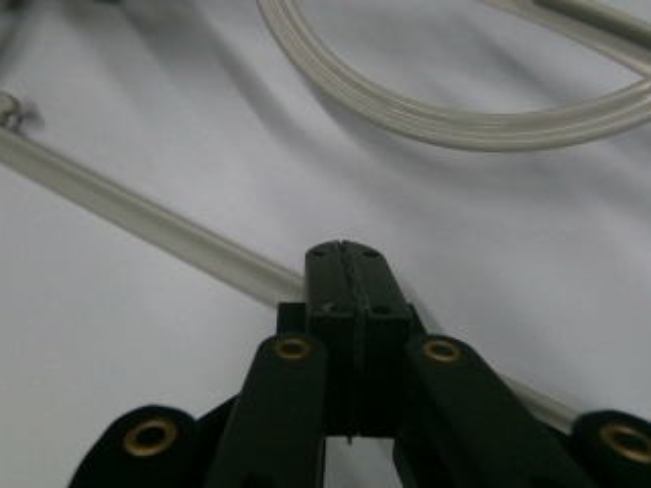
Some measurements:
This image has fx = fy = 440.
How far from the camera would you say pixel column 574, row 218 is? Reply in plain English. It's roughly 13.3 cm from the lens.
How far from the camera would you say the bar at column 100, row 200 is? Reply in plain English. It's roughly 13.3 cm from the lens.
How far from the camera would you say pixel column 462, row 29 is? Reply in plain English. It's roughly 16.1 cm from the lens.
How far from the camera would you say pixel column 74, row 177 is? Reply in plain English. It's roughly 13.2 cm from the lens.
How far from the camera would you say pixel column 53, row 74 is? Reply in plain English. It's roughly 15.7 cm from the lens.
